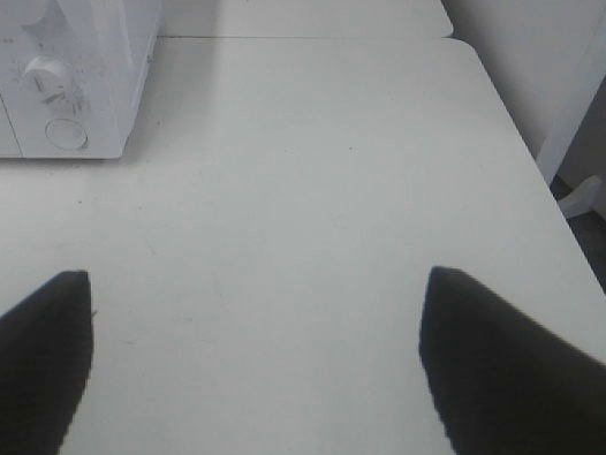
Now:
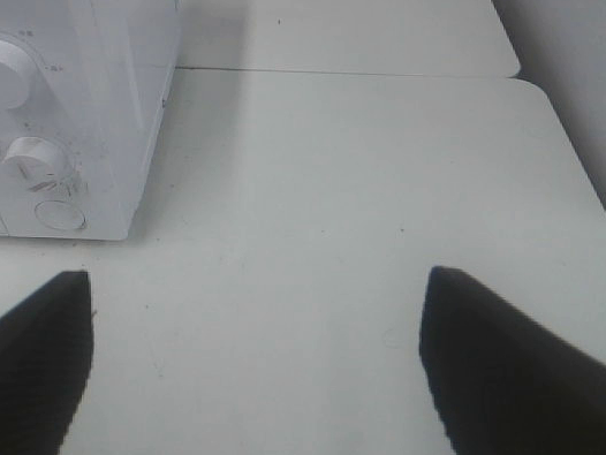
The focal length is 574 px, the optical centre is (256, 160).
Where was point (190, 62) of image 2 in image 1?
[170, 32]
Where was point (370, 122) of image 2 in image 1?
[326, 73]
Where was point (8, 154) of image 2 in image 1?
[26, 71]
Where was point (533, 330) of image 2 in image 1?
on the gripper
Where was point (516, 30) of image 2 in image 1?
[452, 4]
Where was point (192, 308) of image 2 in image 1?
[179, 206]
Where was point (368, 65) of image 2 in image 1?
[324, 30]
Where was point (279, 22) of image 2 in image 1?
[247, 0]
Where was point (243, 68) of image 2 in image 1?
[217, 36]
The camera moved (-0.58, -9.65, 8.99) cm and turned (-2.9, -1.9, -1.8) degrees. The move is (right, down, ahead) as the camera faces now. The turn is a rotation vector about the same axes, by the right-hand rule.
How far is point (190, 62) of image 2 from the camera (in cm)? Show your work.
Same point in image 1: (170, 32)
Lens distortion: small
With the camera's turn undone = (170, 32) rotated by (2.9, 1.9, 1.8) degrees = (193, -1)
Parallax in y = -1 - 62 = -63 px
Pixels from centre = -1 - 160 = -161 px
Depth = (focal length * move down - pixels from centre * move ahead) / parallax = (574 * (-9.65) - (-161) * 8.99) / (-63) = (-5539.1 - (-1447.39)) / (-63) = -4091.71 / (-63) = 64.9 cm
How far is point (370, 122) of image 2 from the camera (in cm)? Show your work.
Same point in image 1: (326, 73)
Lens distortion: small
With the camera's turn undone = (326, 73) rotated by (2.9, 1.9, 1.8) degrees = (349, 45)
Parallax in y = 45 - 122 = -77 px
Pixels from centre = 45 - 160 = -115 px
Depth = (focal length * move down - pixels from centre * move ahead) / parallax = (574 * (-9.65) - (-115) * 8.99) / (-77) = (-5539.1 - (-1033.85)) / (-77) = -4505.25 / (-77) = 58.5 cm
